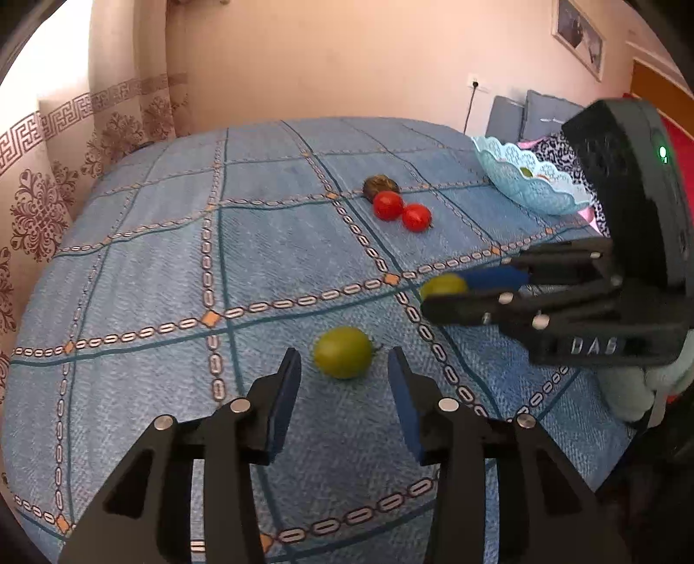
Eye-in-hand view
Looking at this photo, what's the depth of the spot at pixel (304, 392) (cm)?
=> around 12.8 centimetres
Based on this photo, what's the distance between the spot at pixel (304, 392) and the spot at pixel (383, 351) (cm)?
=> around 5.2 centimetres
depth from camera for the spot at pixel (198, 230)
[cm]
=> around 20.6 centimetres
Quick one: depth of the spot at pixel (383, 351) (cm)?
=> around 15.2 centimetres
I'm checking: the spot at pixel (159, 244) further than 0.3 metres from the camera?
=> nope
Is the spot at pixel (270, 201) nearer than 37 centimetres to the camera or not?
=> yep
